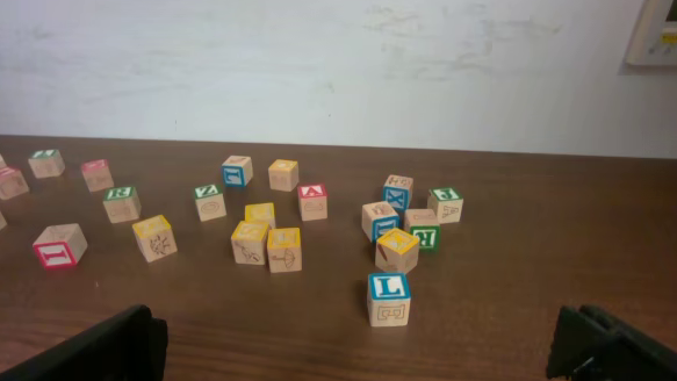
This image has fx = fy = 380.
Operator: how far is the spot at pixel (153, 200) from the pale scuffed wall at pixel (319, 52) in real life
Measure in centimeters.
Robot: Going straight from the pale scuffed wall at pixel (319, 52) to the spot at pixel (153, 200) covers 31.4cm.
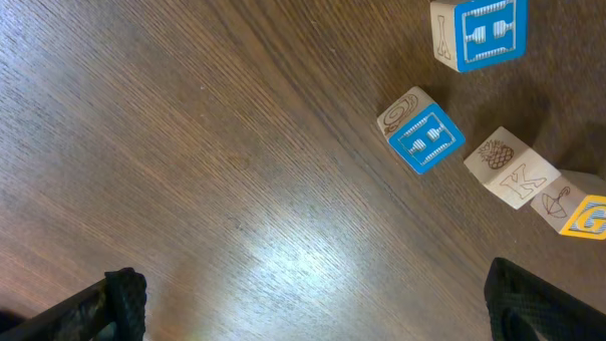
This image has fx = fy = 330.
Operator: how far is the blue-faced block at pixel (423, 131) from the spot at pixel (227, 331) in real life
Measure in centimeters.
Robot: Going straight from the spot at pixel (227, 331) to the blue-faced block at pixel (423, 131) covers 25.1cm.
